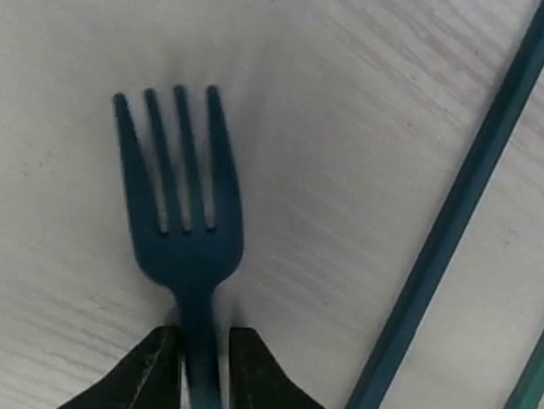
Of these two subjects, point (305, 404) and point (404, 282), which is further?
point (404, 282)

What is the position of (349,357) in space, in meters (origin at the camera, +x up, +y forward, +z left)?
(-0.035, 0.153, -0.018)

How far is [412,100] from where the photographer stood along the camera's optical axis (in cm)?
12.7

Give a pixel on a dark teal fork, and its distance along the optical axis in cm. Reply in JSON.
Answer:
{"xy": [188, 258], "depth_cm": 13.5}

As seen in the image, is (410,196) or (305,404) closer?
(305,404)

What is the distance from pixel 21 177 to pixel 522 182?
0.325 feet

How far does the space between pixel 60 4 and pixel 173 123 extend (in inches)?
1.10

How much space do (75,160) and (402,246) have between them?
6.9 cm

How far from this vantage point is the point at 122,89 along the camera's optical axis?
0.119 meters

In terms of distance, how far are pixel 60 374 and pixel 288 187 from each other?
68mm

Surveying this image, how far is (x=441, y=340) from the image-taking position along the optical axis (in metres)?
0.153

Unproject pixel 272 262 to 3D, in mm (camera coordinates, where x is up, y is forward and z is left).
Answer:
(-12, 139, 0)

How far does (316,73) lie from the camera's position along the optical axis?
0.401 ft

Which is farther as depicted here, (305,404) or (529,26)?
(529,26)

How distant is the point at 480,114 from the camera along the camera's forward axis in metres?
0.130

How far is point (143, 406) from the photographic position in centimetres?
9.3

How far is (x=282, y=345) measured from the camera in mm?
149

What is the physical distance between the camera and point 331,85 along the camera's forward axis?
0.124 metres
